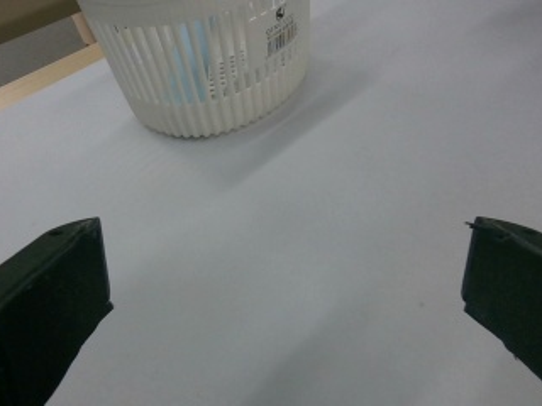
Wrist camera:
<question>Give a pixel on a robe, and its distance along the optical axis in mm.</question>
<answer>Can't see any robe.</answer>
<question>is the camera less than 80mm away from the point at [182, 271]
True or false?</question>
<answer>False.</answer>
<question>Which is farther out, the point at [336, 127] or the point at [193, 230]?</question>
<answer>point at [336, 127]</answer>
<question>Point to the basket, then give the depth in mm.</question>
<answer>[202, 68], 214mm</answer>
